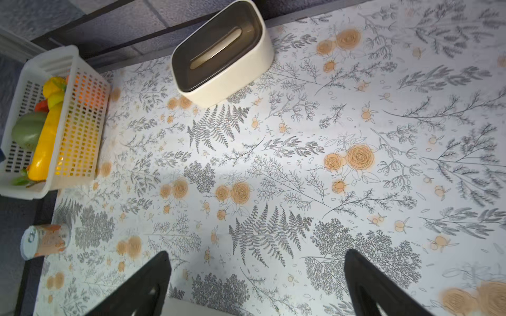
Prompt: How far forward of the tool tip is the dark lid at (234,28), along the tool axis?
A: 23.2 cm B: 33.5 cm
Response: B

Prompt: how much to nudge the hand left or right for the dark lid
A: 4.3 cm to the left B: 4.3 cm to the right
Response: A

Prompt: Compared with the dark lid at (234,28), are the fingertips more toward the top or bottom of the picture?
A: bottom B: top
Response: A

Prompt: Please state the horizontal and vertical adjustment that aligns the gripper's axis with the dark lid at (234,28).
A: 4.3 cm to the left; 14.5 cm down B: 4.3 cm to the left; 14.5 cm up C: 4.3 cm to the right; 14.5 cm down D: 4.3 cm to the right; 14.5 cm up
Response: B

